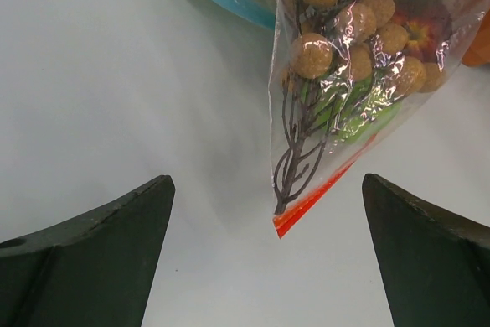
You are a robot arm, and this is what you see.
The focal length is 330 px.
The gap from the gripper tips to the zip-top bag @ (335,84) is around seven centimetres.
